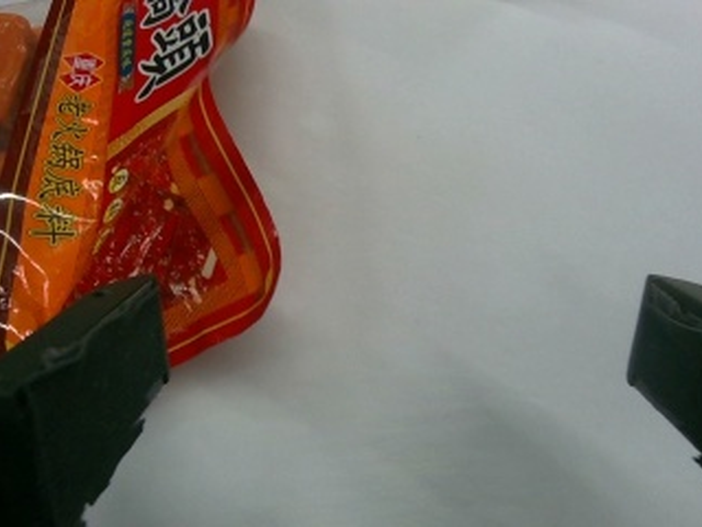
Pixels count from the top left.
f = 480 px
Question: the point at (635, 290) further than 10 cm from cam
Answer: yes

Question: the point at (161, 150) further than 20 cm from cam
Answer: no

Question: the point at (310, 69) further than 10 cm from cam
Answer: yes

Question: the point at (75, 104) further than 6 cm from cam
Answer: yes

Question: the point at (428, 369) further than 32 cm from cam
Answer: no

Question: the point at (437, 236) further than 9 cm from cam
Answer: yes

